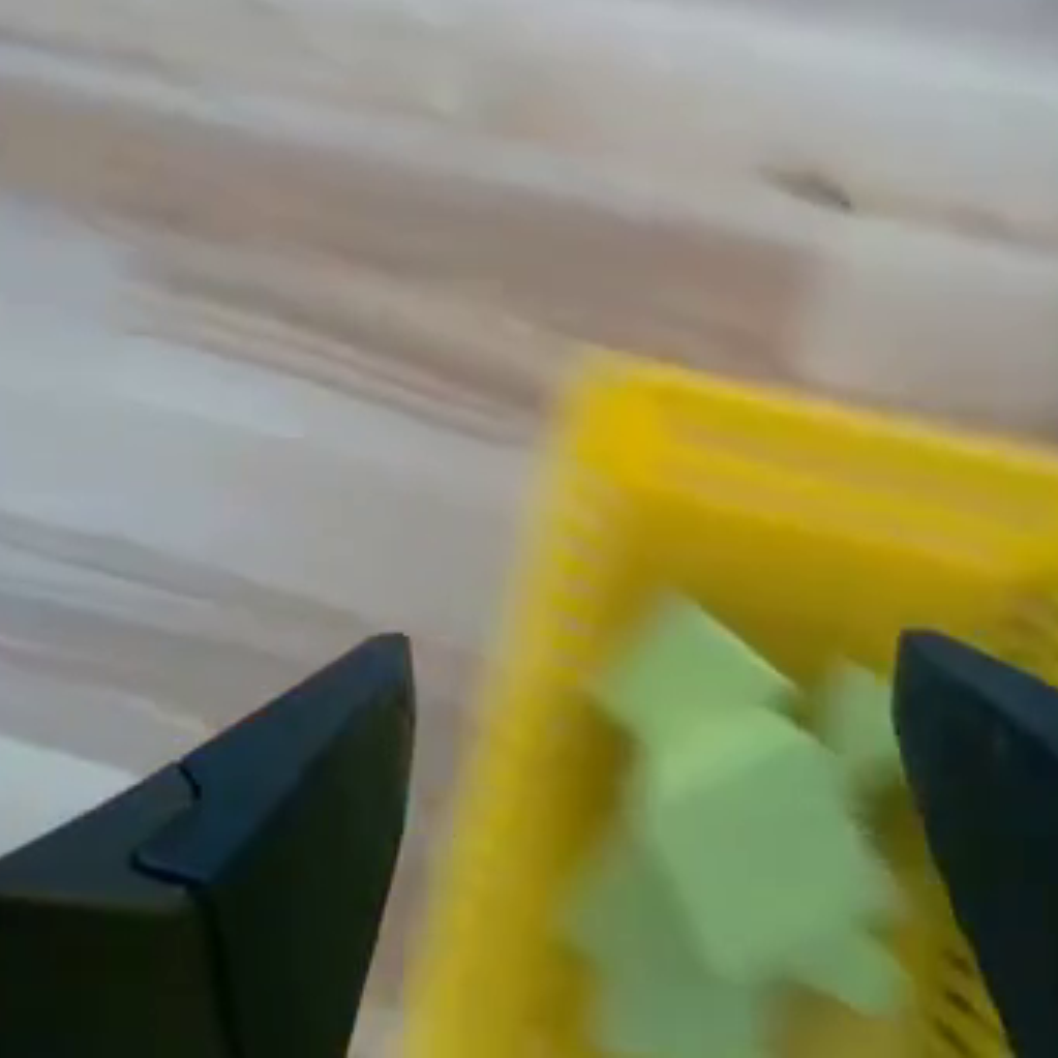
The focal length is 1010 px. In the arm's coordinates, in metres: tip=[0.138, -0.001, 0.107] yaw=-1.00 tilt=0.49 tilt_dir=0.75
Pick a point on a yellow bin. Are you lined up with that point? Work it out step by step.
Yellow bin: pixel (864, 516)
Spot straight below the gripper: (671, 653)
Gap right in the image ≈ 0.041 m
Gap up in the image ≈ 0.029 m
Image right, in the arm's axes = (cos(yaw), sin(yaw)) = (cos(-1.00), sin(-1.00)) = (0.540, -0.841)
Image up, in the arm's axes = (-sin(yaw), cos(yaw)) = (0.841, 0.540)
Move = gap right × image right + gap up × image up = 0.041 × (0.540, -0.841) + 0.029 × (0.841, 0.540) = (0.047, -0.019) m
Target = tip + move = (0.138, -0.001) + (0.047, -0.019) = (0.185, -0.020) m
Length of the move = √(0.047² + (-0.019)²) = 0.051 m
Lined up (within 0.02 m)? 0.051 ≥ 0.02, so no
